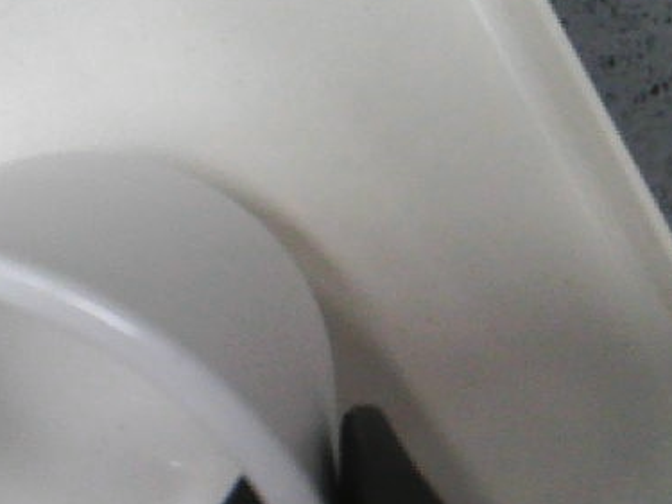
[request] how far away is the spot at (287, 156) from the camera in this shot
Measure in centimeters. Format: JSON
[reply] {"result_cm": 18}
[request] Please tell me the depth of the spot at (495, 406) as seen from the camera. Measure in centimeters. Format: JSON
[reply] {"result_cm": 19}
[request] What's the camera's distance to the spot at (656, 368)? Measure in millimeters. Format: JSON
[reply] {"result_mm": 193}
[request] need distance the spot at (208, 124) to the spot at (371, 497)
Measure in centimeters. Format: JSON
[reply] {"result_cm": 11}
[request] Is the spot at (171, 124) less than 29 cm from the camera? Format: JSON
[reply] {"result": true}
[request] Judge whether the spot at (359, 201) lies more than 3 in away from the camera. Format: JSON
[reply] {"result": true}
